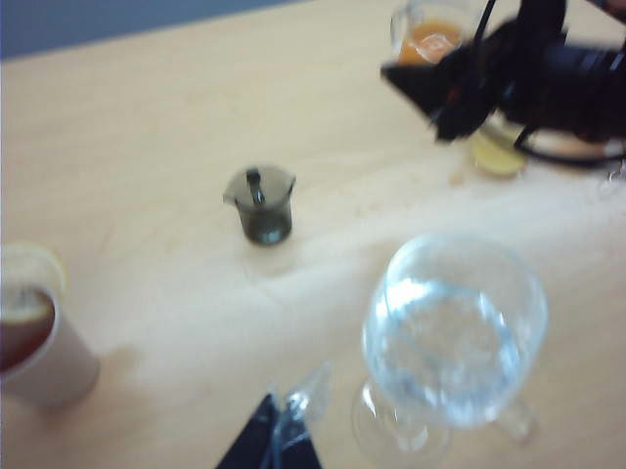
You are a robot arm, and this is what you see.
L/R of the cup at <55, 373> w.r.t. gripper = left
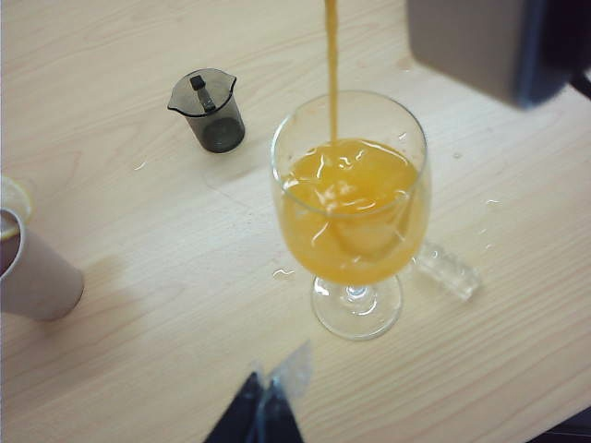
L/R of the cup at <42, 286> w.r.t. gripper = left
